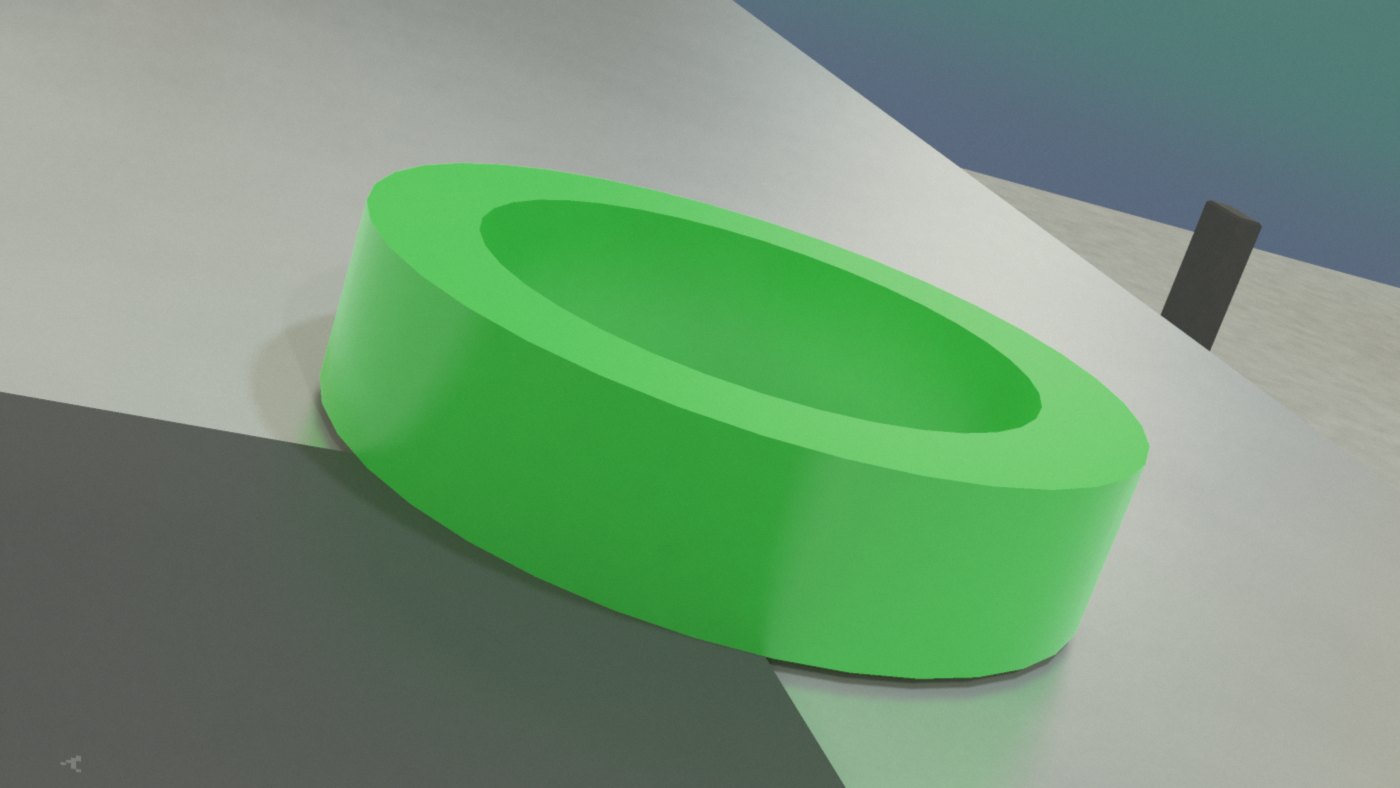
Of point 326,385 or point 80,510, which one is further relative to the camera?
point 326,385

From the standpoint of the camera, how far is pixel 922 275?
0.418m

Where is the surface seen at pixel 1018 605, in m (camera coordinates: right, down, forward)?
(0.036, 0.024, 0.214)

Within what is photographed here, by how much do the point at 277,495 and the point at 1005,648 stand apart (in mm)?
84

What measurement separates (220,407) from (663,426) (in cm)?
6.0

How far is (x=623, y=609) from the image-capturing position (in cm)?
20.1

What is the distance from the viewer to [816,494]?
0.644ft

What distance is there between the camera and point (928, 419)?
0.893 ft

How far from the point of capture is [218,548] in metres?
0.186

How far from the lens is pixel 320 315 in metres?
0.266

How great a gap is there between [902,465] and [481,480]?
0.046 meters

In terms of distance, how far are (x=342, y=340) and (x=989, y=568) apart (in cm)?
8.2

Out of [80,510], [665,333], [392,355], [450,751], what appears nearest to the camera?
[450,751]

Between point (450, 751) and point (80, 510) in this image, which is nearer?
point (450, 751)

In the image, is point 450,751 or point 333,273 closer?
point 450,751

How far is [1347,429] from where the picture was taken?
132.26 inches

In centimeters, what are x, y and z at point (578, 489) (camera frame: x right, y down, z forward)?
(-1.3, 1.0, 19.9)

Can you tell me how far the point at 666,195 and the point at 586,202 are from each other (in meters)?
0.024

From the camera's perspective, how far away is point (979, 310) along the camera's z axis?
0.281m

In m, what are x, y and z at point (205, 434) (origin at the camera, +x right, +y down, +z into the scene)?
(-0.056, 0.005, 0.211)

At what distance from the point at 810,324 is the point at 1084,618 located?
63 mm

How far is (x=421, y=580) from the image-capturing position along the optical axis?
194mm

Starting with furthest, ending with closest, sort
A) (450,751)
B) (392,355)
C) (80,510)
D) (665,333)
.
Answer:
(665,333) → (392,355) → (80,510) → (450,751)
